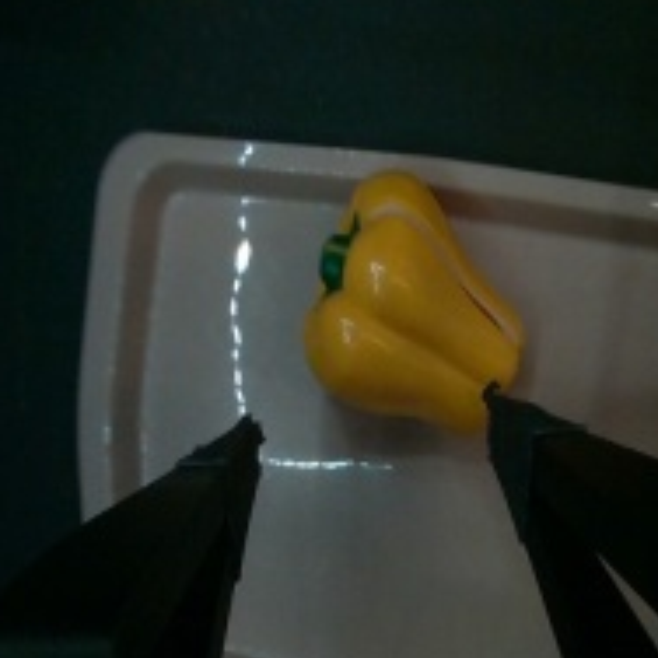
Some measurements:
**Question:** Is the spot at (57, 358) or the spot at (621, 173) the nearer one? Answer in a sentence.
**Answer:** The spot at (621, 173) is closer to the camera.

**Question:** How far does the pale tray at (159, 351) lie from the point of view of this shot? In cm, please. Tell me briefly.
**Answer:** 19.9 cm.

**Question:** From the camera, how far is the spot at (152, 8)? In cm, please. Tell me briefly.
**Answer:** Depth: 18.9 cm.

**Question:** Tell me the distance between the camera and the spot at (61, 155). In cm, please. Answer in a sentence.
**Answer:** Its depth is about 20.1 cm.

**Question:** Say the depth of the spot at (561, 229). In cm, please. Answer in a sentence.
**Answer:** That's 17.1 cm.

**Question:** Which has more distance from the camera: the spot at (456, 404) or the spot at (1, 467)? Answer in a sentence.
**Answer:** It's the spot at (1, 467).

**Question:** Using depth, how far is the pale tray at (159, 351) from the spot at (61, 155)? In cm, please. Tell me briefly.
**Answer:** ~6.3 cm

